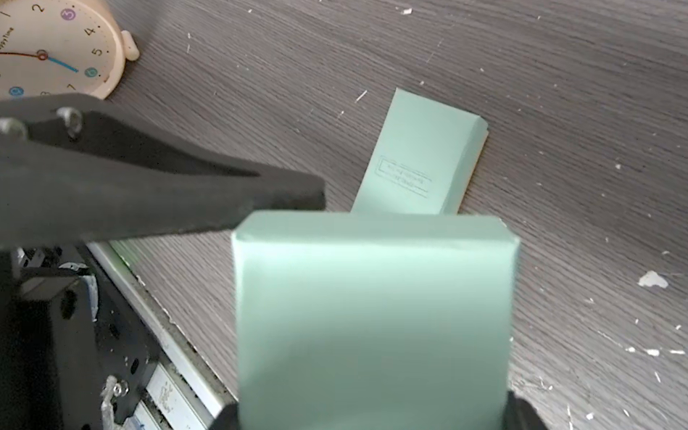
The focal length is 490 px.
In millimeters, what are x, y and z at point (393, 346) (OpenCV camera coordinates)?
(9, 20, 84)

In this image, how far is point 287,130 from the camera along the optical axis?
34.8cm

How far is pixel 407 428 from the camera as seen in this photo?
0.087 m

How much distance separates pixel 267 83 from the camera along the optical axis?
0.365m

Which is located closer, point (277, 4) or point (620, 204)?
point (620, 204)

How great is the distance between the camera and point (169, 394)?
383 mm

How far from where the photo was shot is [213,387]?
0.364 meters

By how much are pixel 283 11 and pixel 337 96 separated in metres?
0.092

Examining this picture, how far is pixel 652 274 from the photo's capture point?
0.697 feet

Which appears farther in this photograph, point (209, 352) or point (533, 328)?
point (209, 352)

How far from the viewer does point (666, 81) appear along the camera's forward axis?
0.212m

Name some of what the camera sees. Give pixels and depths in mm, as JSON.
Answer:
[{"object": "lid", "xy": [370, 309], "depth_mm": 83}]

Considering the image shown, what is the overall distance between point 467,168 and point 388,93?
0.083 meters

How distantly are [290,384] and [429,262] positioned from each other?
1.21 inches

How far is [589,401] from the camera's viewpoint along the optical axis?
225 millimetres

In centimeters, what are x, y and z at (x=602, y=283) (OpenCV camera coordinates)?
(12.1, 2.9, 22.4)

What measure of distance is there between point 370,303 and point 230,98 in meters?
0.334

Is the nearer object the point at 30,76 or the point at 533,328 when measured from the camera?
the point at 533,328
